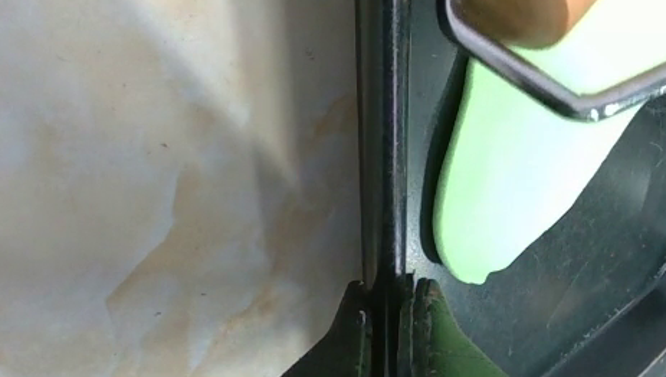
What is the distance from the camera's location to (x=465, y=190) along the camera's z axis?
16.0cm

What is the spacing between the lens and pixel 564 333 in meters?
0.252

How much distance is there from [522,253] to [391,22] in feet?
0.415

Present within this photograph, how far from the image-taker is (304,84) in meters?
0.123

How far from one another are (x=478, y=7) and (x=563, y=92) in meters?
0.025

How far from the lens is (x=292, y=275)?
142mm

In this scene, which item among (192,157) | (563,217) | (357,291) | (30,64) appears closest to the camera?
(30,64)

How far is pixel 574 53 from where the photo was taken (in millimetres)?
167

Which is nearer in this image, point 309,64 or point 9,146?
point 9,146

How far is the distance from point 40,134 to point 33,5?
1.9 centimetres

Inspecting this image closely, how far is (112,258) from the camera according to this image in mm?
113

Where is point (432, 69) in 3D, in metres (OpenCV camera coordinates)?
(0.023, -0.027, 0.142)

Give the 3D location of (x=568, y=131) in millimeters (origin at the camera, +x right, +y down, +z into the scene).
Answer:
(71, -17, 182)

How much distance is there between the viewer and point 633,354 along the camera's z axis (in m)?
0.270

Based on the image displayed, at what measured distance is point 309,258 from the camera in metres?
0.143

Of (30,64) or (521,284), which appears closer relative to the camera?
(30,64)

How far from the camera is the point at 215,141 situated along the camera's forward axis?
0.116 meters

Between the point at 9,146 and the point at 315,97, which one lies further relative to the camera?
the point at 315,97

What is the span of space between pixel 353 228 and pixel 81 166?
0.212 ft

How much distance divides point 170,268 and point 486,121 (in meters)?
0.084

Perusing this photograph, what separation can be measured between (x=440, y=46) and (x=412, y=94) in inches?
0.50

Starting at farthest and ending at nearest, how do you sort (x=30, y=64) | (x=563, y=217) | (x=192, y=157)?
(x=563, y=217) → (x=192, y=157) → (x=30, y=64)

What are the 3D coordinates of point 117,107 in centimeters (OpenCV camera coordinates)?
(-3.4, -1.3, 10.3)
